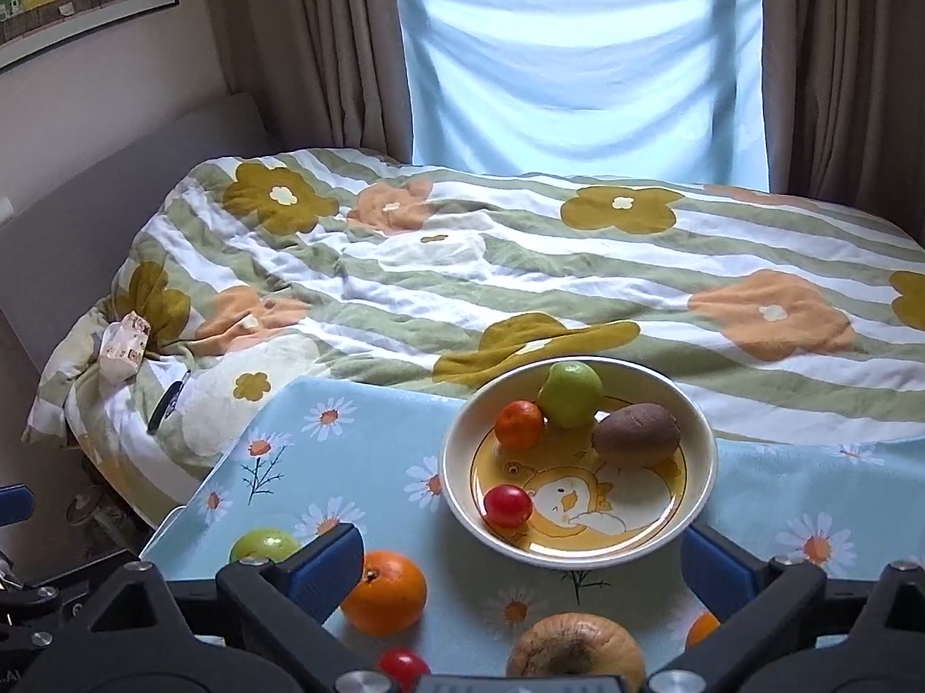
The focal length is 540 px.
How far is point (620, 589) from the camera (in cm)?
32.8
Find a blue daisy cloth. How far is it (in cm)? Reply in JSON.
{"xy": [330, 452], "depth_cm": 44.7}
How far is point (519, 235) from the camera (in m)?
1.081
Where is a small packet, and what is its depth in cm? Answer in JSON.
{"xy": [122, 342], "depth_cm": 87.5}
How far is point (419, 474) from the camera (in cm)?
41.9
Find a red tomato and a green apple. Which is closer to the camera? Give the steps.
Red tomato: at (509, 504), depth ≈ 35.4 cm
Green apple: at (568, 400), depth ≈ 40.4 cm
Comparison: 35.4 < 40.4
Closer: red tomato
